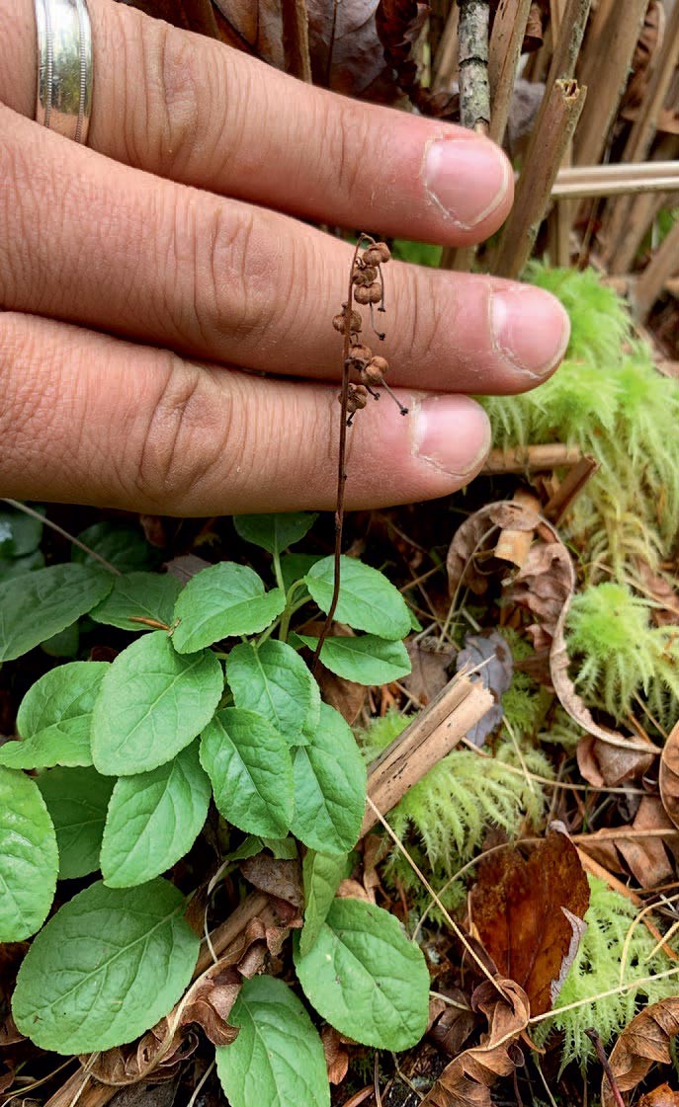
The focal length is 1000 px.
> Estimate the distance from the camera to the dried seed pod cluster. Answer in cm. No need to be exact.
It's roughly 12 cm from the lens.
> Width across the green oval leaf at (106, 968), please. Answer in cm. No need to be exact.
Around 2 cm across.
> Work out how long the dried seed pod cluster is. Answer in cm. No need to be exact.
It's 2 cm long.
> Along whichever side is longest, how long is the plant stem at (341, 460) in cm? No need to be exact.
around 6 cm
